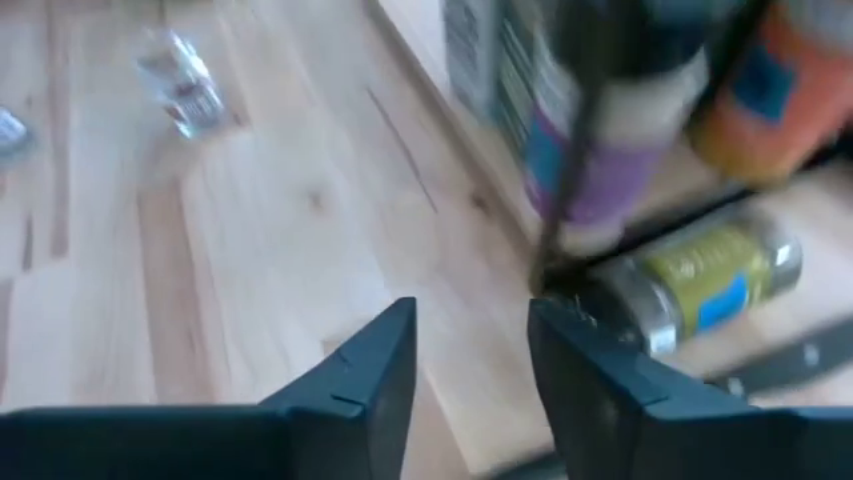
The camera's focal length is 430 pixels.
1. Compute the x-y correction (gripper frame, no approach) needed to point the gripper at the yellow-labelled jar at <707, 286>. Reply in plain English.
The sideways and vertical offset from the gripper's axis to the yellow-labelled jar at <707, 286> is 104 millimeters to the right and 26 millimeters down.
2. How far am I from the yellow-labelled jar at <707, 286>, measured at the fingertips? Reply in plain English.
The Euclidean distance from the gripper fingertips to the yellow-labelled jar at <707, 286> is 128 millimeters.
